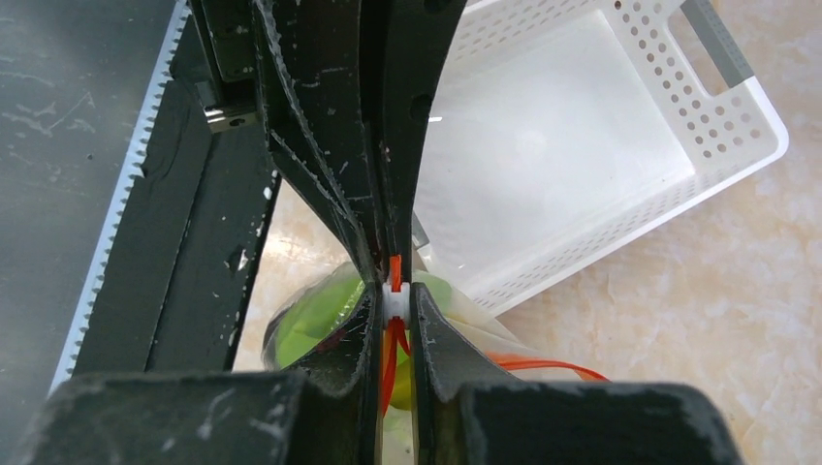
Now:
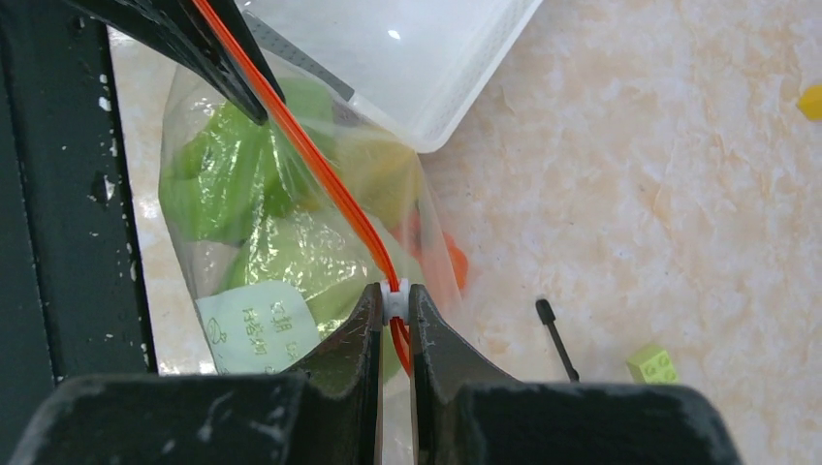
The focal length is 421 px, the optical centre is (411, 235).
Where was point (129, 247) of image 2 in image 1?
[237, 315]
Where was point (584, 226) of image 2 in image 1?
hidden
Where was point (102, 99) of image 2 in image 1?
[267, 189]
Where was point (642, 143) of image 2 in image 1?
[740, 370]
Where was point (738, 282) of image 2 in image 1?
out of view
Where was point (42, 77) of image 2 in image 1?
[232, 161]
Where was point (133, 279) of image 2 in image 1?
[229, 344]
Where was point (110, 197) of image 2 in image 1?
[240, 268]
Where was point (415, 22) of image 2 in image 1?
[543, 197]
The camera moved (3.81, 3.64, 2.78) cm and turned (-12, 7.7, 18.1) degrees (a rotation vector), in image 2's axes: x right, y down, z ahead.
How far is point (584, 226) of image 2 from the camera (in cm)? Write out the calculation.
Same point in image 1: hidden, so can't triangulate
Depth by eye ≈ 38.7 cm
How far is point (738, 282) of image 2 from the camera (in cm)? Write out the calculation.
Same point in image 1: out of view, so can't triangulate
Depth by eye ≈ 42.3 cm
